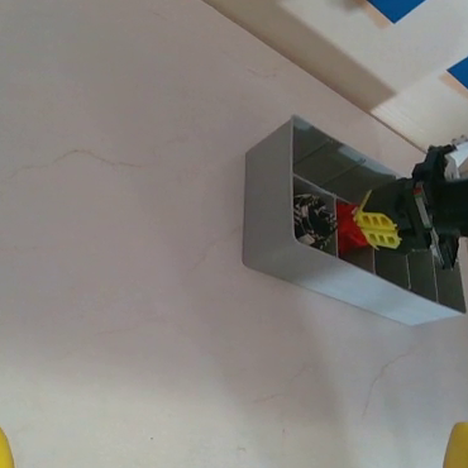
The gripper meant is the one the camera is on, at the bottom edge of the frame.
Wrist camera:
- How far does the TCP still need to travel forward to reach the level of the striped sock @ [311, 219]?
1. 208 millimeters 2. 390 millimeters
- 2.
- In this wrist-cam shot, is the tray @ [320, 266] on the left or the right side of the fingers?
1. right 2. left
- 1.
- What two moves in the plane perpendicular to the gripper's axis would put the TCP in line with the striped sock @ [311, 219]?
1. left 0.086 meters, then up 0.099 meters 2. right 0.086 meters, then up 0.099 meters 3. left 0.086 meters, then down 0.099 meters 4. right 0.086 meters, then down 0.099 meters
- 4.
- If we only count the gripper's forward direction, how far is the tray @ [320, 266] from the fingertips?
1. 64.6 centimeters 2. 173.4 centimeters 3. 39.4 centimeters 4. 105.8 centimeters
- 3.
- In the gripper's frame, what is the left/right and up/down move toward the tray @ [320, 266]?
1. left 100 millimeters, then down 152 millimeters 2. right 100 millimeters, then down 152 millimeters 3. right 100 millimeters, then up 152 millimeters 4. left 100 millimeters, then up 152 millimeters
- 2.
